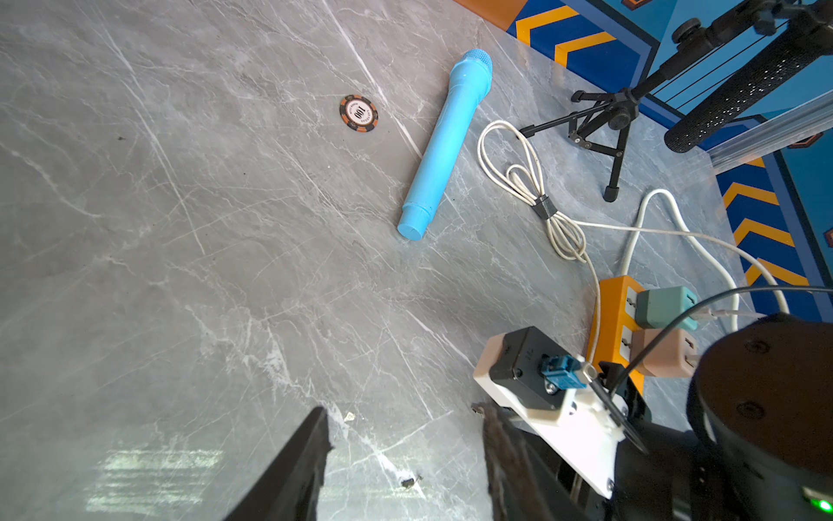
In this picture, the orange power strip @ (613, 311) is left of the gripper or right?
right

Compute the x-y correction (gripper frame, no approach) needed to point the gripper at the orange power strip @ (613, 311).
right: 9.3 in and down: 4.6 in

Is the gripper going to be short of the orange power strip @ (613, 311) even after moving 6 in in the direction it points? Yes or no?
yes

